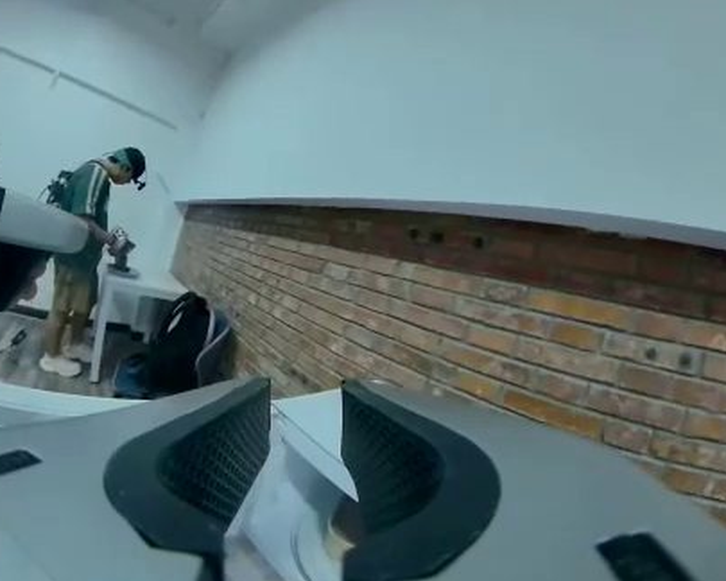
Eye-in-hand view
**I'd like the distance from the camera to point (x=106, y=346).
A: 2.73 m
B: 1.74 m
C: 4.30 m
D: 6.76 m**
B: 1.74 m

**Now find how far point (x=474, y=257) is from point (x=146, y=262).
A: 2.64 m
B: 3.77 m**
A: 2.64 m

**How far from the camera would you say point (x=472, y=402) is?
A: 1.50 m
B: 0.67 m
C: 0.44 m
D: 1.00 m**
B: 0.67 m

